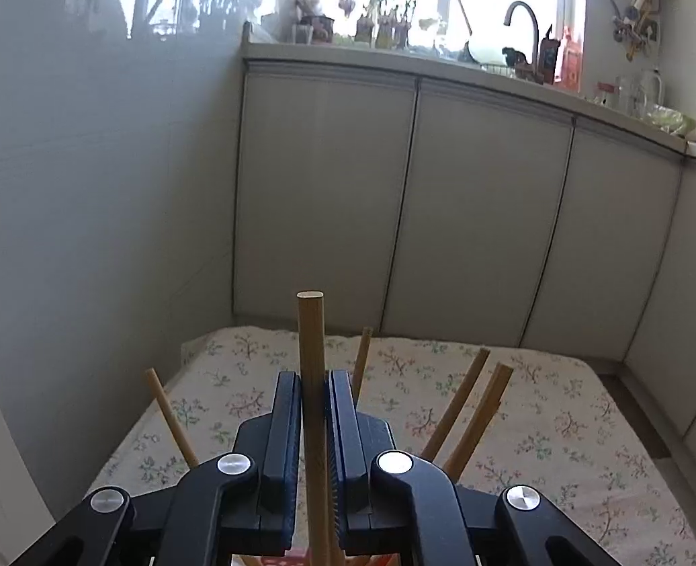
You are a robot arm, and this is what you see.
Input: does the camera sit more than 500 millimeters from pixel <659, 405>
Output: Yes
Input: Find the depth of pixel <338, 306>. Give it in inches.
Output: That's 42.5 inches.
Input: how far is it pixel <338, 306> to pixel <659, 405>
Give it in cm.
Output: Around 98.3 centimeters, point to point.
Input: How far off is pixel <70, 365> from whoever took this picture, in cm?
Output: Depth: 41.0 centimeters.
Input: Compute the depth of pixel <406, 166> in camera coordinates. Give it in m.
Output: Depth: 0.932 meters.
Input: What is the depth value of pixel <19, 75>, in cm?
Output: Estimated at 24.7 centimeters.
